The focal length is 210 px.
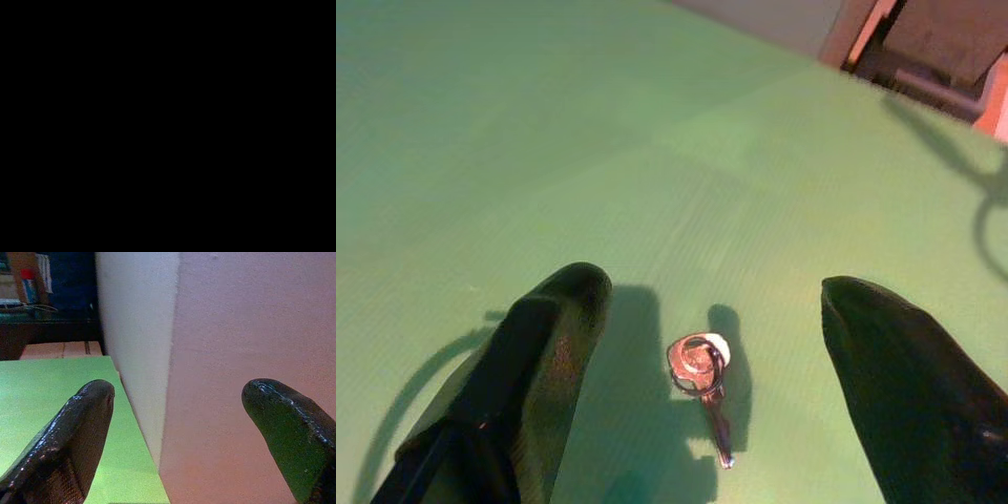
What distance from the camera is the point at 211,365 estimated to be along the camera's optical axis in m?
0.24

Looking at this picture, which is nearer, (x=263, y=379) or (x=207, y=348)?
(x=263, y=379)

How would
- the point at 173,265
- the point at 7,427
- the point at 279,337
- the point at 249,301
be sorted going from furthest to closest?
1. the point at 7,427
2. the point at 279,337
3. the point at 249,301
4. the point at 173,265

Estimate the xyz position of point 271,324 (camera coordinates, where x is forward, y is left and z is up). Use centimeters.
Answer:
(23.3, -11.6, 5.7)

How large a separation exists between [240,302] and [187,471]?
25.0 cm

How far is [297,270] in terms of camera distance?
0.688 ft

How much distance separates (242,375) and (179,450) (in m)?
0.13

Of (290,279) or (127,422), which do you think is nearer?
(290,279)

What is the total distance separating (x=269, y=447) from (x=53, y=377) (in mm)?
542

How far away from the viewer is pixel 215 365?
0.782ft

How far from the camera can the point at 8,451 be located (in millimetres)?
321

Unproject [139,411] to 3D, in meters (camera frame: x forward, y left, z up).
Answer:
(0.369, 0.047, -0.060)

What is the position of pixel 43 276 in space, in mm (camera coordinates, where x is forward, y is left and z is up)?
(1072, 623, 511)

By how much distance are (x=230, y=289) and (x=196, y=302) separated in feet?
0.12

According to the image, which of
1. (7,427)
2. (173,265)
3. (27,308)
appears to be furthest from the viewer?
(27,308)

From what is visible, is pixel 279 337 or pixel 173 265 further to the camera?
pixel 279 337

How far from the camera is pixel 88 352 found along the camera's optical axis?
90.0 centimetres

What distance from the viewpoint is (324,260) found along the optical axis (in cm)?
21.3

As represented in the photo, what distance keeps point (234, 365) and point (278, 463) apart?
0.17m

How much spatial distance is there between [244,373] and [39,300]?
1271mm

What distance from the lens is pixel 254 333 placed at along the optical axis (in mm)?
232

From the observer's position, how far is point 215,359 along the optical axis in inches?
9.21

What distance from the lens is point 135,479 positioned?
0.992ft
